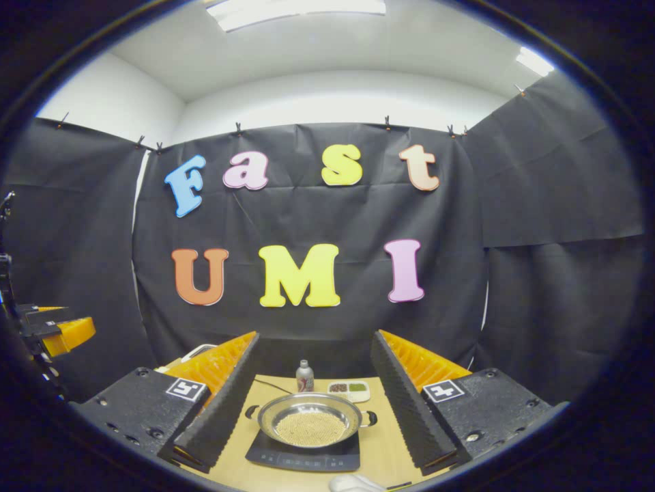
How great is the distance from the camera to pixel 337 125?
1.12 meters

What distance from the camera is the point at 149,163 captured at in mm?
1028

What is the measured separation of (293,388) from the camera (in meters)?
0.71

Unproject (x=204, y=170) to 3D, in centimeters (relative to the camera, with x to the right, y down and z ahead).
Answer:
(-69.9, -49.9, 105.6)

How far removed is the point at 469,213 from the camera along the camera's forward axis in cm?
95.8

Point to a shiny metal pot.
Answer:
[310,421]

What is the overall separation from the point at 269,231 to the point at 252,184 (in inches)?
12.01

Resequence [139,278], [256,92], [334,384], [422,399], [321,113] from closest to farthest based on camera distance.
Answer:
[422,399] < [334,384] < [139,278] < [321,113] < [256,92]

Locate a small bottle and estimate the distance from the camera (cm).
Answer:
[304, 377], 61.9 cm

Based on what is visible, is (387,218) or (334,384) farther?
(387,218)

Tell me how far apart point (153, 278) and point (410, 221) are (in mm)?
1359

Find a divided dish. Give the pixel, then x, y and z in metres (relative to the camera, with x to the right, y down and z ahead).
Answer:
(349, 389), at (0.096, 0.630, 0.689)

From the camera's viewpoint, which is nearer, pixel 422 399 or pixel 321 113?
pixel 422 399

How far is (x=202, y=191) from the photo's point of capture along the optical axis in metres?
1.02

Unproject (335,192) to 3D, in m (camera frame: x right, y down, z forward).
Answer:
(0.039, -0.290, 1.026)

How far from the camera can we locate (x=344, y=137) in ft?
3.63

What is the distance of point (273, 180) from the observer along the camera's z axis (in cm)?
104.2

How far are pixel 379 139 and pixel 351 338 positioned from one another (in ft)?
3.89

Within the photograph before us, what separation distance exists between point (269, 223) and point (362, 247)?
0.44m

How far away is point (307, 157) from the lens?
3.510ft

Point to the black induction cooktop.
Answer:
(304,459)
